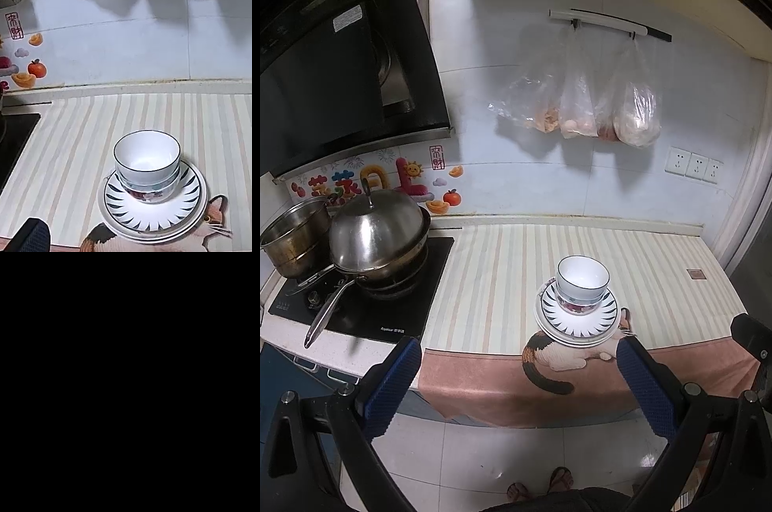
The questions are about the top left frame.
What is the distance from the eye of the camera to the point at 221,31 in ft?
2.22

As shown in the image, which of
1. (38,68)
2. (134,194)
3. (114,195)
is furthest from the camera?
(38,68)

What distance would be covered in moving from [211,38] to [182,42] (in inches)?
2.92

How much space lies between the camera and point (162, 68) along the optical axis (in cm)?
77.5

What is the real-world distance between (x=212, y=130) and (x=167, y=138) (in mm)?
214

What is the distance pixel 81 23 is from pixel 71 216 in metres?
0.47

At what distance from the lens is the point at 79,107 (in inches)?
32.69

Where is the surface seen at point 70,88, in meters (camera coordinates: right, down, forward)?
(-0.163, -0.110, 0.848)

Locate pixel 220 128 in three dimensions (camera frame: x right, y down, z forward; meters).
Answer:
(0.226, 0.006, 0.681)

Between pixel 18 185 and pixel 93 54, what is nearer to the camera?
pixel 18 185

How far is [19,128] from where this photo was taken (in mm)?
804

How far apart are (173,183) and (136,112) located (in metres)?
0.32

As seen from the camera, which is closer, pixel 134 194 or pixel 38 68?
pixel 134 194

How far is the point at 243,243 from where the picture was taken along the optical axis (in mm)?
452

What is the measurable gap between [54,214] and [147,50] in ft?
1.51

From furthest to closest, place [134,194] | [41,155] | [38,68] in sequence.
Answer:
[38,68], [41,155], [134,194]

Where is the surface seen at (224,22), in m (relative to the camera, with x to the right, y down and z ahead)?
(0.234, -0.257, 0.658)

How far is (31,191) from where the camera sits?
623 mm

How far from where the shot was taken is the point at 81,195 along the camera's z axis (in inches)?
23.33

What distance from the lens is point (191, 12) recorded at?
65.8 centimetres

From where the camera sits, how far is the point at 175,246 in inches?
18.62

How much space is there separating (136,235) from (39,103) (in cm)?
56.8

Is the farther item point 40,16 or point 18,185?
point 40,16
